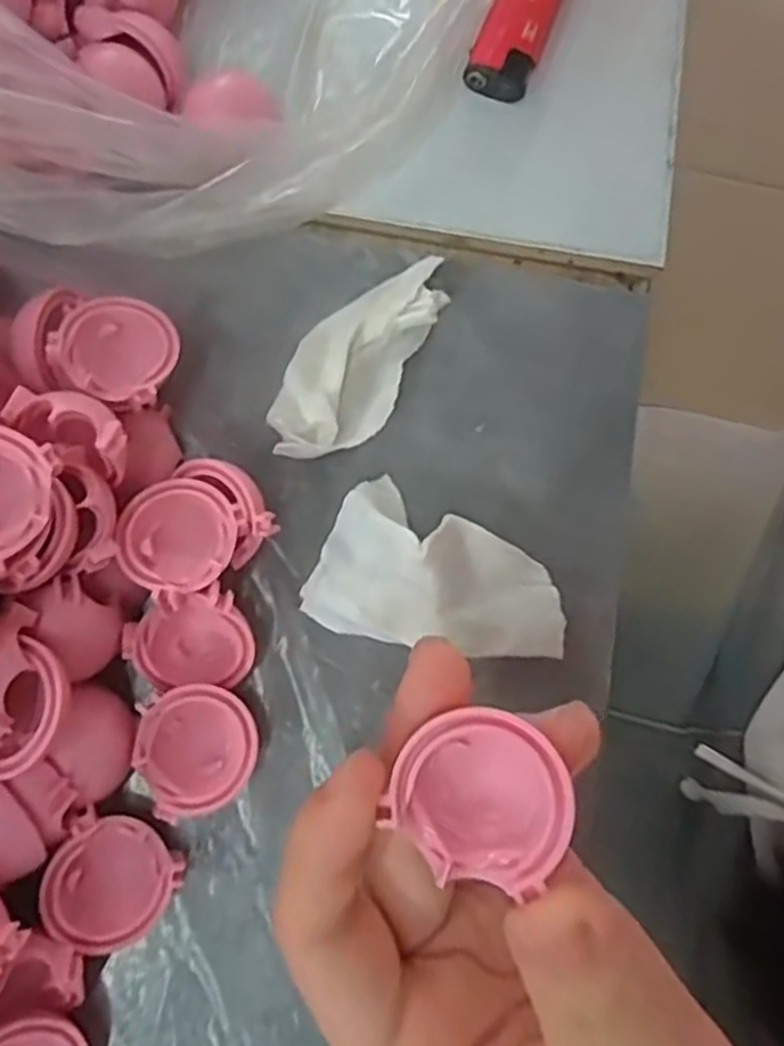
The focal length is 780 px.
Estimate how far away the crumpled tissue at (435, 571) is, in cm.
20.5
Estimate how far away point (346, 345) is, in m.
0.212
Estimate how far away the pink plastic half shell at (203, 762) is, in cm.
19.4
